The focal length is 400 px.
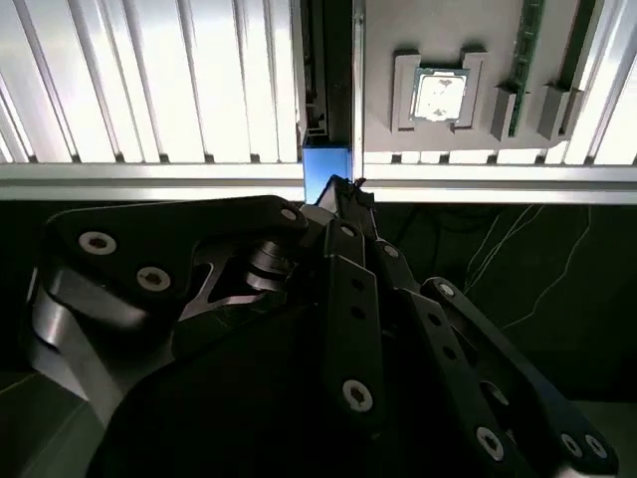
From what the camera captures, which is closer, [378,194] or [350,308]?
[350,308]

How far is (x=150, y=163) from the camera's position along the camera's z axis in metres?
0.341

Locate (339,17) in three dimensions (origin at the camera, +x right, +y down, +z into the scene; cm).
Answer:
(0.8, -7.9, 14.0)

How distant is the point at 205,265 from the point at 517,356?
0.279ft

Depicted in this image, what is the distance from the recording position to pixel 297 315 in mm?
87

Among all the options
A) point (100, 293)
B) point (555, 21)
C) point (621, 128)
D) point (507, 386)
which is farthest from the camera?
point (621, 128)

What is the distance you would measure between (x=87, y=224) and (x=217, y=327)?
1449 mm

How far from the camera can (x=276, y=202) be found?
0.117 meters

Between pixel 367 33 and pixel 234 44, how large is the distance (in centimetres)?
9.7

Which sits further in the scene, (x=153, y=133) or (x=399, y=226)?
(x=399, y=226)

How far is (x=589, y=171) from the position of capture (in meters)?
0.328

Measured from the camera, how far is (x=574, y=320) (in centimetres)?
153.5

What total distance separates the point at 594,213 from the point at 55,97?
4.865 ft

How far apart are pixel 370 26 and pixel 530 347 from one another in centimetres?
169.4

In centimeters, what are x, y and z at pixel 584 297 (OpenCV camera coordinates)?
(101.1, 22.8, 147.2)

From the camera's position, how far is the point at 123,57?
29.5 cm

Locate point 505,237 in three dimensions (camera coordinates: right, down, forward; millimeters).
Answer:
(638, 2, 1330)

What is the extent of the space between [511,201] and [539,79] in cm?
10.5

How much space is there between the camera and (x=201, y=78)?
30.1 cm

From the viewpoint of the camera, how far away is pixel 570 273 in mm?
1411

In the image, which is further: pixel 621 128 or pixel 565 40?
pixel 621 128

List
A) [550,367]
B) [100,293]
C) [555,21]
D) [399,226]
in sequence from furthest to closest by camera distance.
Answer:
[550,367] > [399,226] > [555,21] > [100,293]

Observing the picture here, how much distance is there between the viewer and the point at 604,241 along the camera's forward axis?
1.336m
